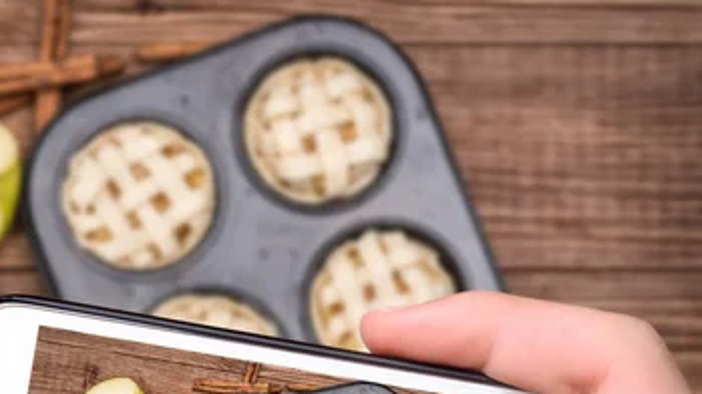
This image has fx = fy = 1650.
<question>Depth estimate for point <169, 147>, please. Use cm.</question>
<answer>about 70.5 cm</answer>
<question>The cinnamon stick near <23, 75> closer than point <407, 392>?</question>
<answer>no</answer>
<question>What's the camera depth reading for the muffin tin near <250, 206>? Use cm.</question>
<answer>about 70.7 cm</answer>
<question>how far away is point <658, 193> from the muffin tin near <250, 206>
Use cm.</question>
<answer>about 19.2 cm</answer>
